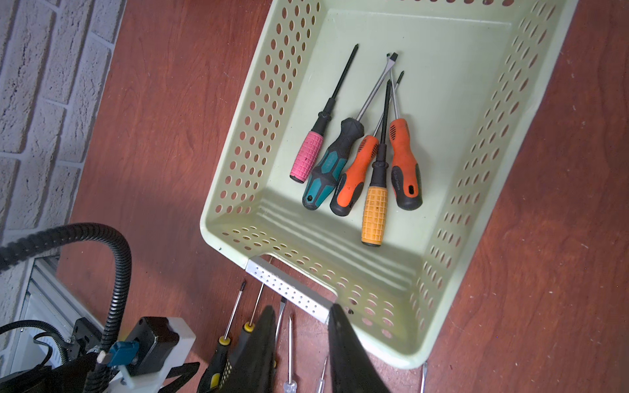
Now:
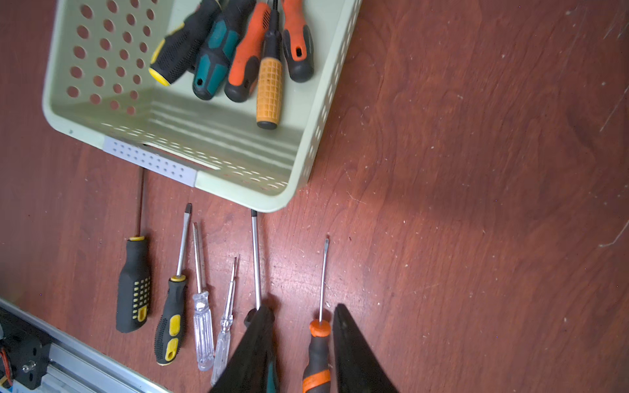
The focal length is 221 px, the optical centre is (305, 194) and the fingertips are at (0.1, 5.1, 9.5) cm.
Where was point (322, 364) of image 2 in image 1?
out of view
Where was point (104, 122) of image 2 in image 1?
[233, 227]
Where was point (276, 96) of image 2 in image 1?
[382, 221]
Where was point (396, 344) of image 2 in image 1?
out of view
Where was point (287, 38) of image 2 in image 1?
[400, 175]
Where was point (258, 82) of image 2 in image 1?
[364, 205]
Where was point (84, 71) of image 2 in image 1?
[227, 192]
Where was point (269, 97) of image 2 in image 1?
[377, 222]
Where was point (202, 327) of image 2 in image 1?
out of view
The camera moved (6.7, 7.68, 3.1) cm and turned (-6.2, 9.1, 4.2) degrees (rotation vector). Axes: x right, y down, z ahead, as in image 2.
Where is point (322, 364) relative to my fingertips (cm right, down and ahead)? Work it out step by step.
In image 1: out of view, so can't triangulate
Estimated depth ≈ 19.9 cm
Right of the camera ≈ 1.5 cm
Down from the camera ≈ 14.4 cm
From the fingertips = (right, down, depth) − fingertips = (1.5, 14.4, 19.9) − (0.1, 5.1, 9.5) = (1.4, 9.3, 10.4) cm
Between the fingers? no
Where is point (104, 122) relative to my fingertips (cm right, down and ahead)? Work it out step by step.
In image 1: (233, 227)
Lens distortion: small
With the camera's turn undone = (233, 227) rotated by (6.2, -9.1, -4.2) degrees = (195, 211)
Disparity in x = 195 − 104 = 91 px
Pixels from centre = 195 − 305 = -110 px
Depth = (focal length × move right − pixels from centre × move ahead) / disparity = (221 × 6.7 − (-110) × 3.1) / 91 = (1480.7 − (-341)) / 91 = 1821.7 / 91 = 20.0 cm
Right of the camera ≈ -18.3 cm
Down from the camera ≈ -6.1 cm
From the fingertips = (right, down, depth) − fingertips = (-18.3, -6.1, 20.0) − (0.1, 5.1, 9.5) = (-18.4, -11.2, 10.5) cm
Between the fingers? no
